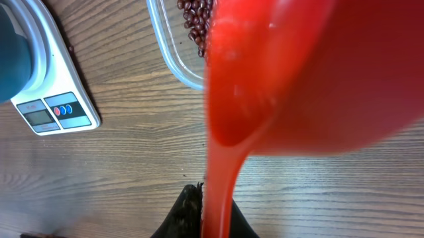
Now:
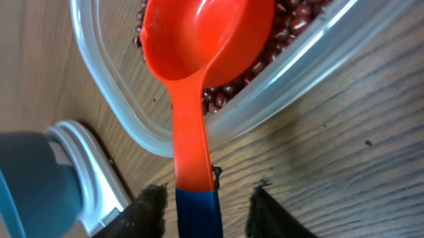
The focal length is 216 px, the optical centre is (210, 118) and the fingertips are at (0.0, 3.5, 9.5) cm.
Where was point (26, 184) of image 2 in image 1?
out of view
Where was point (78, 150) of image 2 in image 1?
[36, 24]
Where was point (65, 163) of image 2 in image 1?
[21, 33]
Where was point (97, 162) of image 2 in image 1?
[57, 44]
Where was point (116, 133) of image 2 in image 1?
[86, 26]
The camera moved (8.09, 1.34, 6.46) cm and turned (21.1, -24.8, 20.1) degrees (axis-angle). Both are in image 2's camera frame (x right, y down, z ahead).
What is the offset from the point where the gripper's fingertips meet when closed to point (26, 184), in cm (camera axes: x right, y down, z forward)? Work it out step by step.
In image 1: out of view, so can't triangulate
Depth by eye ≈ 21.9 cm
Right of the camera ≈ -18.9 cm
Down from the camera ≈ 6.9 cm
From the fingertips = (right, down, depth) - fingertips = (-18.9, 6.9, 21.9) - (0.0, 3.5, 9.5) = (-18.9, 3.4, 12.4) cm
Would closing now pinch that exact spot? no
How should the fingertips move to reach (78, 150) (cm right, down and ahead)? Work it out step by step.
In image 1: (36, 24)
Lens distortion: small
Without the rotation = (36, 24) rotated by (-21.1, 24.8, -20.1) degrees = (155, 153)
Disparity in x = 155 - 78 = 77 px
Pixels from centre = 155 - 210 = -55 px
Depth = (focal length * move right - pixels from centre * move ahead) / disparity = (216 * 8.09 - (-55) * 6.46) / 77 = (1747.44 - (-355.3)) / 77 = 2102.74 / 77 = 27.3 cm
Right of the camera = (x - centre x) * depth / focal length = (78 - 210) * 27.3 / 216 = -16.7 cm
Down from the camera = (y - centre y) * depth / focal length = (150 - 118) * 27.3 / 216 = 4.0 cm
From the fingertips = (right, down, depth) - fingertips = (-16.7, 4.0, 27.3) - (0.0, 3.5, 9.5) = (-16.7, 0.5, 17.8) cm
Would closing now pinch that exact spot? no
